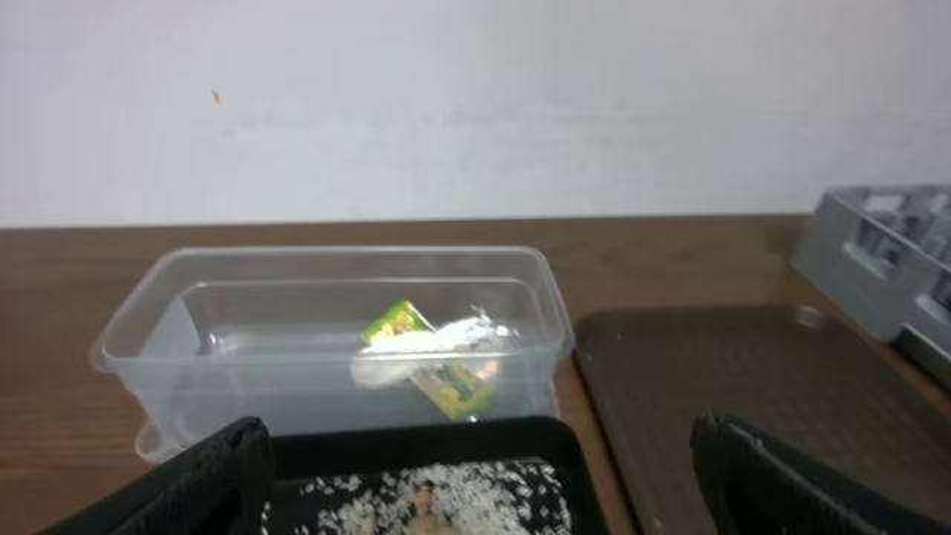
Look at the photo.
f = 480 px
Query: Would the hand remain short of the green-yellow-orange snack wrapper located at 456,391 following a 40 centimetres forward move along its axis?
(a) No (b) Yes
Result: (a)
Query: What's the horizontal offset of the green-yellow-orange snack wrapper located at 456,391 from the tool tip in this view?
Result: Left 1.5 centimetres
